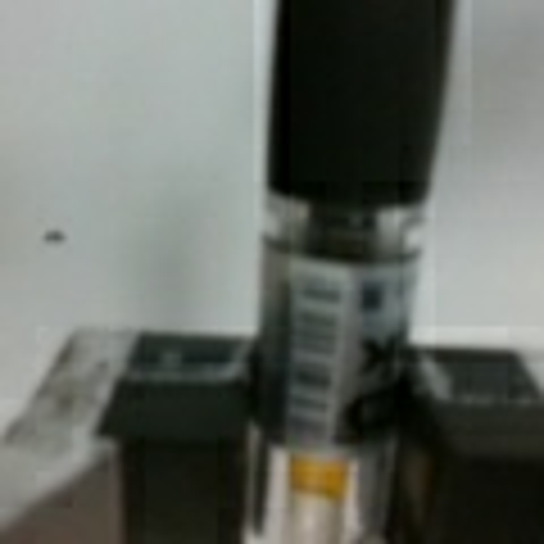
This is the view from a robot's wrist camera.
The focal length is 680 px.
> Compute the depth of point (x=24, y=333) in camera coordinates. Answer in cm. Just the number.
13.4
> How far into the scene is the table at (x=179, y=210), counting from the camera (cm)? Just the number.
12.2
> In the actual world, point (x=160, y=160) is how far from the table at (x=179, y=210) (cm)? Just the number.
0.9
